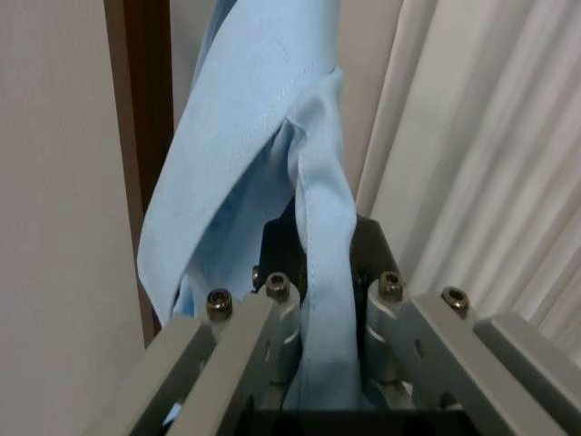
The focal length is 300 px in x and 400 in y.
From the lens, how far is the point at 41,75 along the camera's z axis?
0.27 m

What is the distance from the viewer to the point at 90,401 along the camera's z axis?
430 millimetres

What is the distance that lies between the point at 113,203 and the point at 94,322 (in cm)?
13.5

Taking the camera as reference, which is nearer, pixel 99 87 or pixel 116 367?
pixel 99 87

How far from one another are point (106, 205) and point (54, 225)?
0.05 meters

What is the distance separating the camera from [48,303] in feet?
1.13

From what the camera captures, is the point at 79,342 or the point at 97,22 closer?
the point at 97,22

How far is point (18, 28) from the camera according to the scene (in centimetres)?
25.3

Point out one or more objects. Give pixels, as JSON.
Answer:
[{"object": "pale curtain", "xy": [490, 137]}, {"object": "cloth", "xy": [263, 118]}]

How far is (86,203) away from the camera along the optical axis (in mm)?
331

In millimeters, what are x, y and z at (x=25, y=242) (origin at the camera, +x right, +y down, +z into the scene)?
(-279, 18, 309)

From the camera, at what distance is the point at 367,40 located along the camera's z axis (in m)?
0.56

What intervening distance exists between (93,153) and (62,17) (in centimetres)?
10.0

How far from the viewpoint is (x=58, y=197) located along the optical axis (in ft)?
1.03

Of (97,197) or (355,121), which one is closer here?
(97,197)

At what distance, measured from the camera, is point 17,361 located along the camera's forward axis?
34.8 centimetres

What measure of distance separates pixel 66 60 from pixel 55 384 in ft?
1.04

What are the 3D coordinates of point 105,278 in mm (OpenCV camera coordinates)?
(-234, 57, 375)
